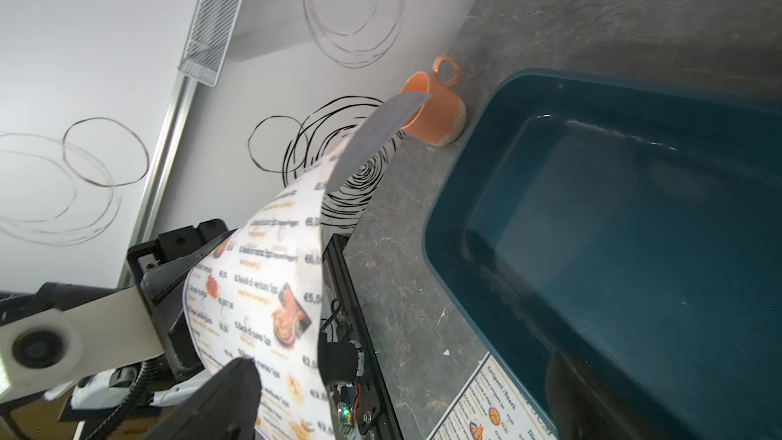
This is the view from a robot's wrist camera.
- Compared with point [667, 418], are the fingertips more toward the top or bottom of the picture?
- Top.
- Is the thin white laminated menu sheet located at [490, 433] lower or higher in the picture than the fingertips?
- Lower.
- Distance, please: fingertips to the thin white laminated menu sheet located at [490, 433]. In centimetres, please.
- Roughly 33.3 centimeters.
